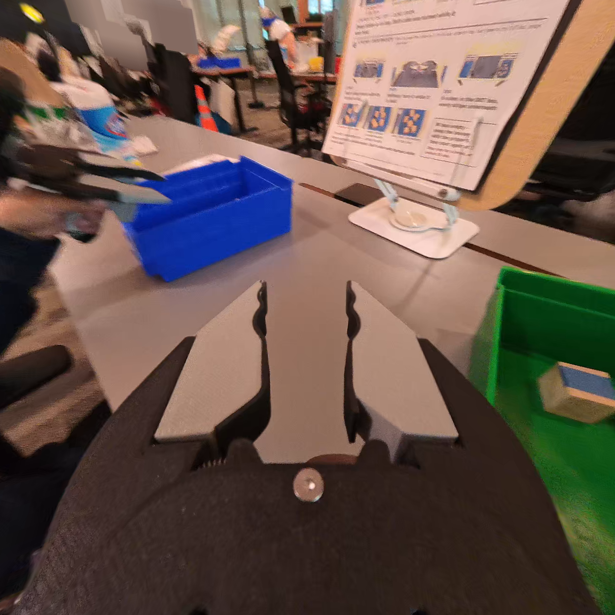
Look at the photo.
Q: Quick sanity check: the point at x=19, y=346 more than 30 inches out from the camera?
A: Yes
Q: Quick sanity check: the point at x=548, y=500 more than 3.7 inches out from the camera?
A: No
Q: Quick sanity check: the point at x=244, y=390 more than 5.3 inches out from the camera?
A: No
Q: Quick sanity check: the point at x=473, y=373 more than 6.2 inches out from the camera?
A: Yes
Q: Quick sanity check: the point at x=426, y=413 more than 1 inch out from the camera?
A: Yes
